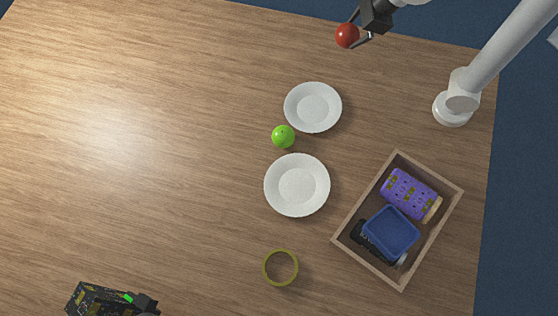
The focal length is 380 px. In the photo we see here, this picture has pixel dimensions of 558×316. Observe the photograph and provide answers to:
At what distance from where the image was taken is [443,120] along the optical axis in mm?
1056

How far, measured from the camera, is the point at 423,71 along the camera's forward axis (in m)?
1.151

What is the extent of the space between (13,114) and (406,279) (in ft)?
4.092

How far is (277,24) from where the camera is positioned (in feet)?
4.175

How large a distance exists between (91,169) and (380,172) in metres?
0.818

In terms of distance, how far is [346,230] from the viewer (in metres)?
0.998

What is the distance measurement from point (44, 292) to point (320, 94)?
910 mm

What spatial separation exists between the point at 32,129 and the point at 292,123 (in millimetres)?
793

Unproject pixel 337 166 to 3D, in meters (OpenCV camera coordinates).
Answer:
(0.164, 0.023, 1.068)

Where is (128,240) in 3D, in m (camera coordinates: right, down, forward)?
(-0.401, 0.219, 1.055)

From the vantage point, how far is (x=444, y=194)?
99.4 cm

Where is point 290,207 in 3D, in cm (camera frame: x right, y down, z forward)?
(3.2, 13.3, 102.9)

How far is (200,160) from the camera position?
1119 mm

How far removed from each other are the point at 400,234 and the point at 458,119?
1.243 feet

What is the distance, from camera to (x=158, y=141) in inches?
45.48

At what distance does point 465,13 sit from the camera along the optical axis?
7.170ft

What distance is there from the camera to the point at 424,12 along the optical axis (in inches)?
87.26
